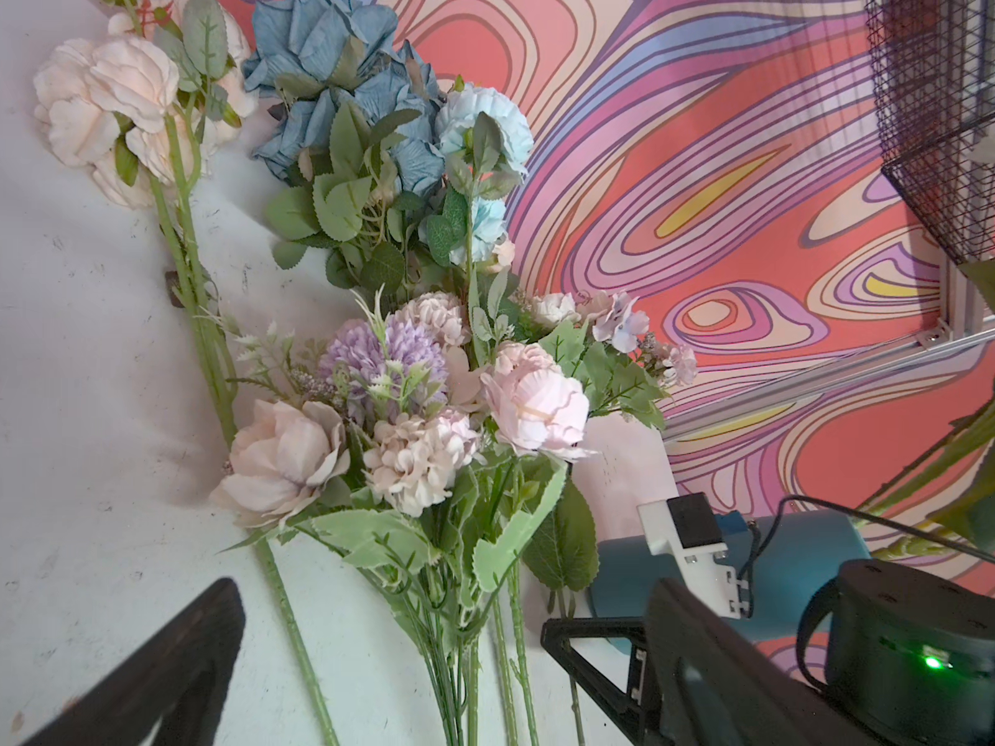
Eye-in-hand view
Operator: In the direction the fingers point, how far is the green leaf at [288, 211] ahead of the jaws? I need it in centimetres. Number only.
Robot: 21.0
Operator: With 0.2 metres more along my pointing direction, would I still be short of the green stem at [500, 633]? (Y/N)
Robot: N.
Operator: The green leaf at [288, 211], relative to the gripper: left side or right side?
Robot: left
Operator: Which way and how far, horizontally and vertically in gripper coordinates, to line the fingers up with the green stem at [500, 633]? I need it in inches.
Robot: 1.7 to the right; 8.1 down
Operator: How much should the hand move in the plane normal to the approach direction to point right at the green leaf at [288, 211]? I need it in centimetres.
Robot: 9.3 to the left; 5.3 up
